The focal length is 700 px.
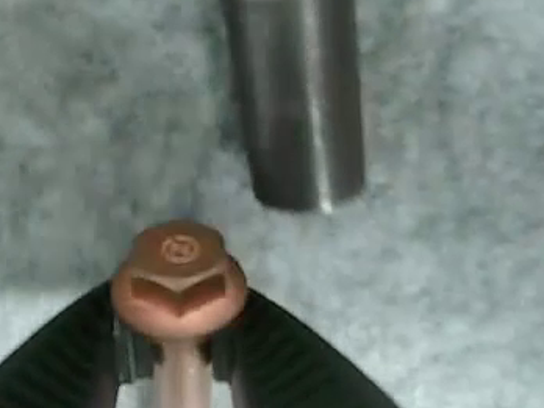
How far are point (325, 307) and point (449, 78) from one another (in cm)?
5.0

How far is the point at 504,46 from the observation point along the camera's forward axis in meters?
0.119

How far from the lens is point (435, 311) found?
147mm

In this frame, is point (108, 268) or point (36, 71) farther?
point (108, 268)

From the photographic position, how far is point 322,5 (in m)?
0.091

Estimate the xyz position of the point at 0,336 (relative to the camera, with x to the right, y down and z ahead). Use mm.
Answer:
(-49, 24, 126)

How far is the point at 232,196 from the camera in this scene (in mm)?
122

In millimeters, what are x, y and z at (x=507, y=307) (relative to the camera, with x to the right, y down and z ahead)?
(48, 21, 151)

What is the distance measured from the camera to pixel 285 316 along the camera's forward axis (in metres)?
0.117

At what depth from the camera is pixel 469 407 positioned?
164mm

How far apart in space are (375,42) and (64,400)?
0.233 ft

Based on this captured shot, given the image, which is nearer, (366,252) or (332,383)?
(332,383)

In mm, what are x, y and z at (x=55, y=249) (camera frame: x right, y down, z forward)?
(-37, 8, 119)

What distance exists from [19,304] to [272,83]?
0.206 ft

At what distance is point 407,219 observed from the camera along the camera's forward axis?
13.3cm

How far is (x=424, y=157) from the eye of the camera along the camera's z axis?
127mm

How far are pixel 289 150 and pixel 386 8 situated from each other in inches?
1.14

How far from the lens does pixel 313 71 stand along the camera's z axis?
9.6cm

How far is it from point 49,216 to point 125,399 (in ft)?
0.150

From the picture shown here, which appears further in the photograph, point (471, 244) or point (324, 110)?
point (471, 244)

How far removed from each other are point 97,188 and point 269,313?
35 millimetres
